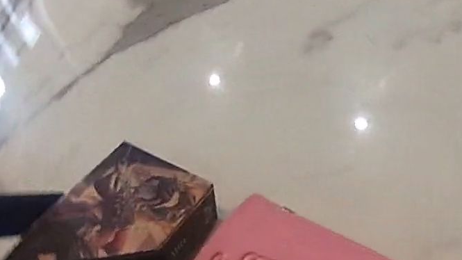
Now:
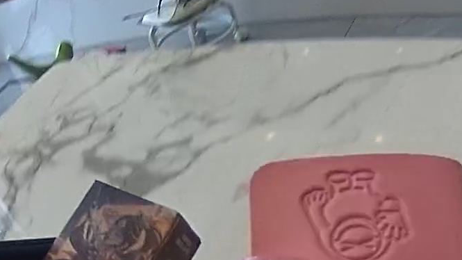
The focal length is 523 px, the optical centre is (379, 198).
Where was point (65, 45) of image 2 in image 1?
out of view
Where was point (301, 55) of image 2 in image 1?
out of view
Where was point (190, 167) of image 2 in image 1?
out of view
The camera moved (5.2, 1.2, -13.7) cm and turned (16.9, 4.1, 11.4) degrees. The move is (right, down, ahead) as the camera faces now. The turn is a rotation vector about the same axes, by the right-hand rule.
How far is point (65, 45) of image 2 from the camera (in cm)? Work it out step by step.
Same point in image 1: out of view, so can't triangulate
Depth: about 99.0 cm
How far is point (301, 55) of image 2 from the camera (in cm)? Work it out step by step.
Same point in image 1: out of view, so can't triangulate
Depth: about 61.0 cm
